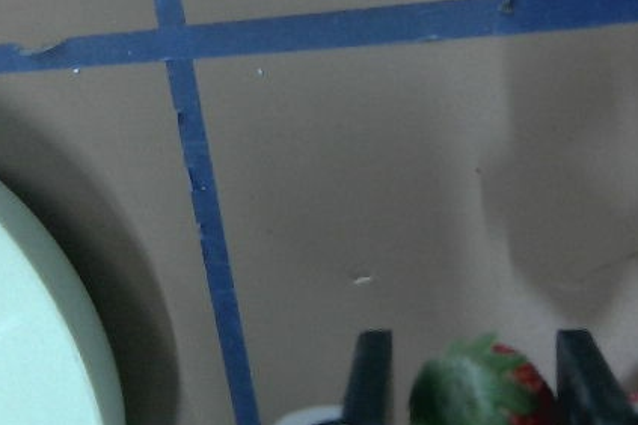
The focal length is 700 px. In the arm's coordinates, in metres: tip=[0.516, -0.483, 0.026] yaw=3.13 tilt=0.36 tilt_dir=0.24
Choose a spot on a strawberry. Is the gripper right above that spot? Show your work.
Strawberry: pixel (480, 404)
Where the gripper would land: (473, 373)
Offset right in the picture: about 0.007 m
Offset up in the picture: about 0.004 m
Picture right, in the arm's axes = (cos(yaw), sin(yaw)) = (cos(3.13), sin(3.13)) = (-1.000, 0.012)
Picture up, in the arm's axes = (-sin(yaw), cos(yaw)) = (-0.012, -1.000)
Move = offset right * picture right + offset up * picture up = 0.007 * (-1.000, 0.012) + 0.004 * (-0.012, -1.000) = (-0.007, -0.004) m
New position = tip + move = (0.516, -0.483) + (-0.007, -0.004) = (0.509, -0.487) m
Length of the move = sqrt((-0.007)^2 + (-0.004)^2) = 0.008 m
Lined up (within 0.02 m)? 0.008 < 0.02, so yes
